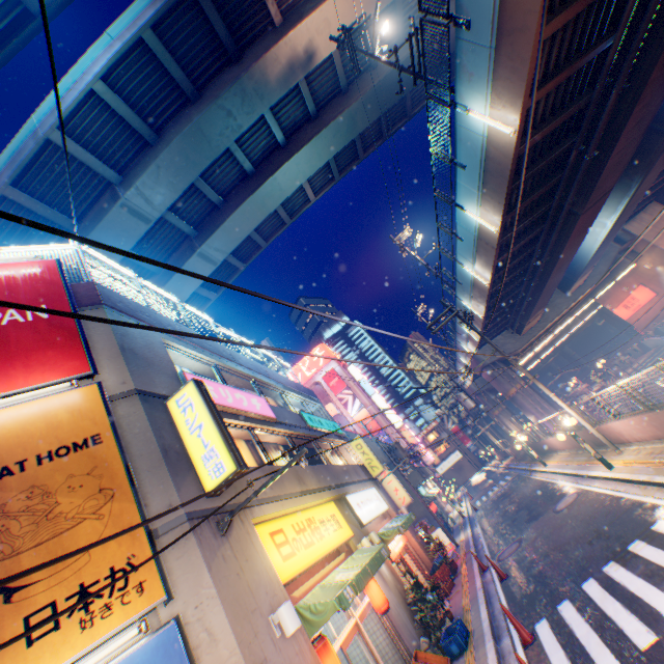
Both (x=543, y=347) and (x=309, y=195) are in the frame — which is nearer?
(x=309, y=195)

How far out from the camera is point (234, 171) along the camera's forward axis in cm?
2183

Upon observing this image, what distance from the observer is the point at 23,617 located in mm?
4395

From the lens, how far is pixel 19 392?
6.47 m

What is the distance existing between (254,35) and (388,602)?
2538cm

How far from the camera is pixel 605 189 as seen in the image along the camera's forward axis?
14.7m

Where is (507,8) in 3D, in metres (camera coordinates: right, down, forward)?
(4.24, -7.79, 8.00)

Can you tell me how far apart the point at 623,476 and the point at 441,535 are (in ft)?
35.4

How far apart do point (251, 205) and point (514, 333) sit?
2456cm

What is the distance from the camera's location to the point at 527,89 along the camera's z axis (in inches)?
361

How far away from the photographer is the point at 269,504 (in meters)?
8.38

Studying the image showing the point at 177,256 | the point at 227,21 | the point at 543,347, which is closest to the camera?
the point at 227,21

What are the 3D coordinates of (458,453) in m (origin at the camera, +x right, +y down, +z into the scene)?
(26.70, 25.82, 70.31)

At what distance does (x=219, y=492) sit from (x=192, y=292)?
2017cm

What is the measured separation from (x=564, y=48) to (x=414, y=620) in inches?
705

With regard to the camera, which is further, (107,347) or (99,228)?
(99,228)

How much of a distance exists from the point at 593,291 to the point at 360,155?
2417cm

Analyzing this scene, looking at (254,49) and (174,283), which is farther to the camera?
(174,283)

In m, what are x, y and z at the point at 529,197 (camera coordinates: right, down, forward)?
(8.46, -5.75, 14.20)

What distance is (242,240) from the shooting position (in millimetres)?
23859

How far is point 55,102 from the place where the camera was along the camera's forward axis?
15758mm

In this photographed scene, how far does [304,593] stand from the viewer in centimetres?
749

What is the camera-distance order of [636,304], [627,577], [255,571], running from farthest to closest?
[636,304]
[627,577]
[255,571]
